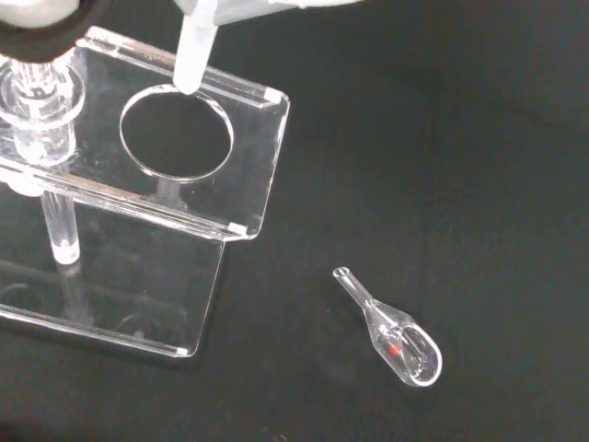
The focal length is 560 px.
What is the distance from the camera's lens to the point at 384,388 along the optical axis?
16.29 inches

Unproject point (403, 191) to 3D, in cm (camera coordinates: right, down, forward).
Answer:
(9.4, -2.7, 49.4)

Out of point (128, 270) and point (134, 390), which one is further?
point (128, 270)

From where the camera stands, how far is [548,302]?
0.490 metres

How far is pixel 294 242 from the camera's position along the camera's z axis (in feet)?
1.451

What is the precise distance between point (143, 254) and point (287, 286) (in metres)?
0.108

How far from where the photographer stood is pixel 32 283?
1.224ft

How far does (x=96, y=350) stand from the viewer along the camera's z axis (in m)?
0.367

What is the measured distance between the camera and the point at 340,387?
15.92 inches

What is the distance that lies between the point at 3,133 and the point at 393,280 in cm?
31.4

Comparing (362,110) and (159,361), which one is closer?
(159,361)

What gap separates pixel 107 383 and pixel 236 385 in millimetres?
83

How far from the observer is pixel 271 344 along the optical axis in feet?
1.321

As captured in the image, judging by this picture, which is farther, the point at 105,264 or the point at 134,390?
the point at 105,264

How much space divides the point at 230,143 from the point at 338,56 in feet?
1.076

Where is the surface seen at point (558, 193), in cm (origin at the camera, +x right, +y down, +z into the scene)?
(25.2, -2.7, 54.7)

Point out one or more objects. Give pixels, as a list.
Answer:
- small clear glass bulb (395, 336)

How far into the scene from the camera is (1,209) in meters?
0.387
